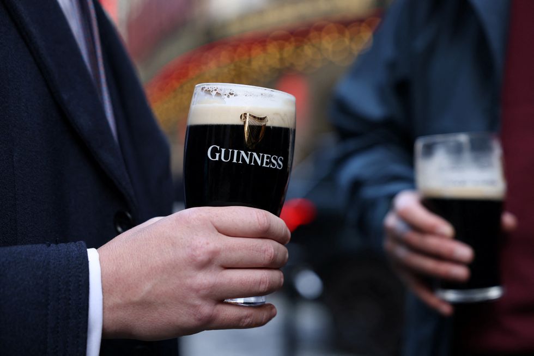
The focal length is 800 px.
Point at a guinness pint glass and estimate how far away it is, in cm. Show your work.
Location: (239, 150)
Endpoints: (236, 302), (239, 85)
Span in pixels = √((239 − 236)² + (302 − 85)²) = 217 px
Physical span ≈ 16.2 cm
Depth = focal length × physical span / span in pixels = 800 × 16.2 / 217 = 59.7 cm
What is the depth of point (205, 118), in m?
0.608
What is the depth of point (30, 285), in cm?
50.9
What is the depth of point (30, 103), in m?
0.573
